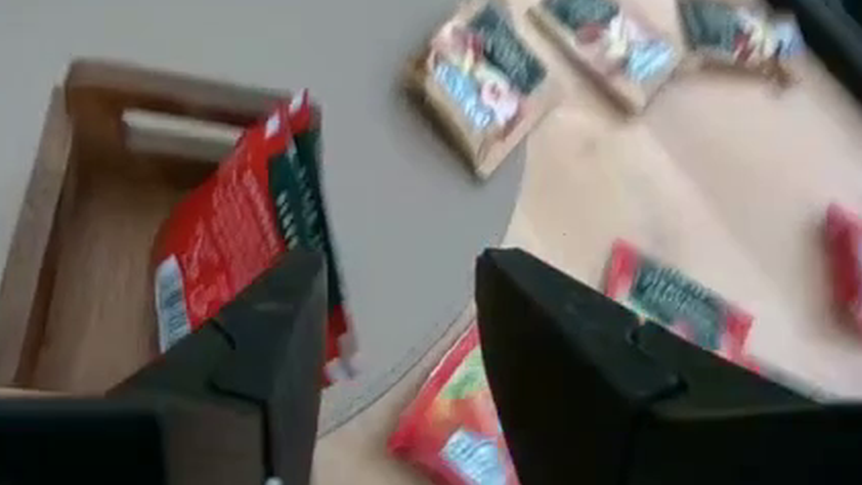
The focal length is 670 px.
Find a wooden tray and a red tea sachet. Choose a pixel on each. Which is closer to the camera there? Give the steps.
Wooden tray: at (140, 127), depth ≈ 19.1 cm
Red tea sachet: at (645, 285), depth ≈ 27.2 cm
Comparison: 19.1 < 27.2
Closer to the camera: wooden tray
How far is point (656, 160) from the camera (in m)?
0.312
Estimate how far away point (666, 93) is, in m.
0.336
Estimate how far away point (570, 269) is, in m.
0.267
